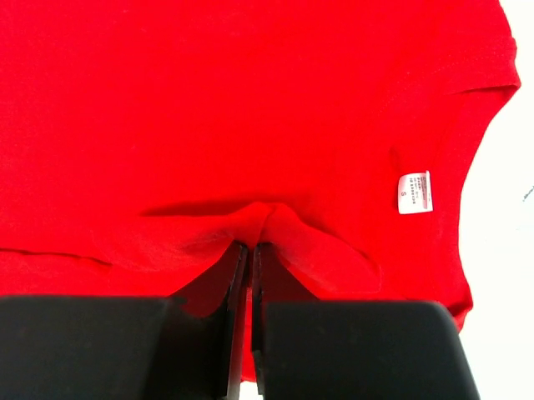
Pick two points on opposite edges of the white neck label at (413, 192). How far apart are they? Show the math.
Real span: about 2.6 cm
Endpoints: (412, 173), (416, 213)
Span in pixels = sqrt((416 - 412)^2 + (213 - 173)^2) = 40 px
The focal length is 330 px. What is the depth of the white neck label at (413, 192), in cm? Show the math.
Depth = focal length * real span / span in pixels = 330 * 2.6 / 40 = 21.4 cm
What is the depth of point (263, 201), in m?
0.22
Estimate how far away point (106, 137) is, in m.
0.21
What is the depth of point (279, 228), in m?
0.17
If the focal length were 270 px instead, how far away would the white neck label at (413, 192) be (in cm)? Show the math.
Depth = focal length * real span / span in pixels = 270 * 2.6 / 40 = 17.6 cm
